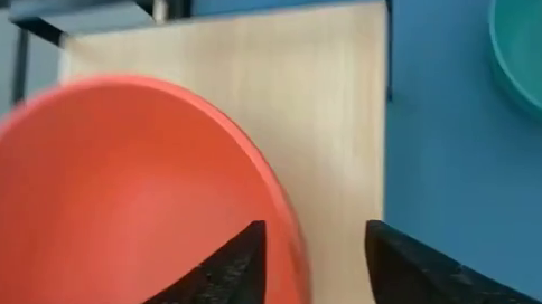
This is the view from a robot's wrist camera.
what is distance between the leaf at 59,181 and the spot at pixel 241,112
Not in this picture
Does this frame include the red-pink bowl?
Yes
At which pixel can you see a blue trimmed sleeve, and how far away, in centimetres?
Not in frame
